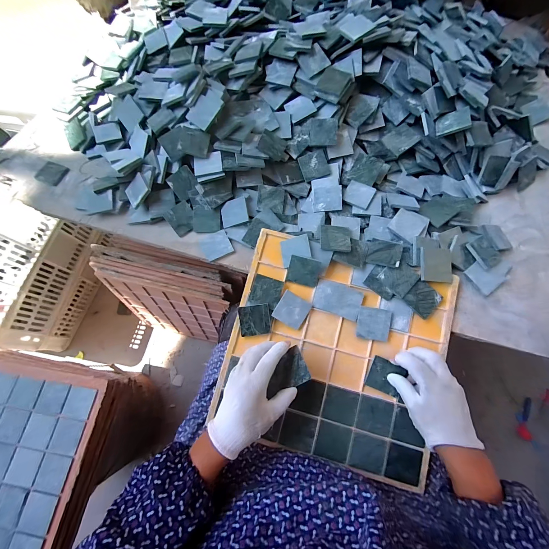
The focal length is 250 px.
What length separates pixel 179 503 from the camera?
26.7 cm

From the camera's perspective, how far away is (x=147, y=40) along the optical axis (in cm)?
53.2

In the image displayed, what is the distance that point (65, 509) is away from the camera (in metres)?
0.39

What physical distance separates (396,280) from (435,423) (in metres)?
0.19

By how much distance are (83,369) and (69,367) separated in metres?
0.02

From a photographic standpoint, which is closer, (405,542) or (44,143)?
(405,542)

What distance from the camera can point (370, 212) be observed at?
439 mm

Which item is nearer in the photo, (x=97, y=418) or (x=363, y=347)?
(x=363, y=347)

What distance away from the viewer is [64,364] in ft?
1.56

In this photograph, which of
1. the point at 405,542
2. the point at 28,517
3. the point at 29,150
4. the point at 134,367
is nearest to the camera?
the point at 405,542

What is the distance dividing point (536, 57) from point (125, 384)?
114.9 cm

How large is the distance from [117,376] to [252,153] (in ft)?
1.61

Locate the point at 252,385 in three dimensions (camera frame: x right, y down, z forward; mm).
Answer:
(-28, 138, 313)

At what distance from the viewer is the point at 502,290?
16.25 inches

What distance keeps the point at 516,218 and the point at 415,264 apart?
0.769ft

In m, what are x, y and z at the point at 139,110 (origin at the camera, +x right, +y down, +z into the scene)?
(-0.253, -0.307, 0.473)

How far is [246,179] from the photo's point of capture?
18.24 inches

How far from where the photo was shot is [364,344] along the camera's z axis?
0.40 metres

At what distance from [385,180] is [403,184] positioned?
3.2 cm

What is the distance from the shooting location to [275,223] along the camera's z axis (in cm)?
44.6

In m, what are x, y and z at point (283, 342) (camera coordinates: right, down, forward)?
(0.013, 0.093, 0.344)

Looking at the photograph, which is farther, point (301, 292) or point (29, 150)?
point (29, 150)

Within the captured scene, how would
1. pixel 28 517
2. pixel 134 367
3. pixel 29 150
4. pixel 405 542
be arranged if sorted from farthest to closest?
1. pixel 134 367
2. pixel 29 150
3. pixel 28 517
4. pixel 405 542
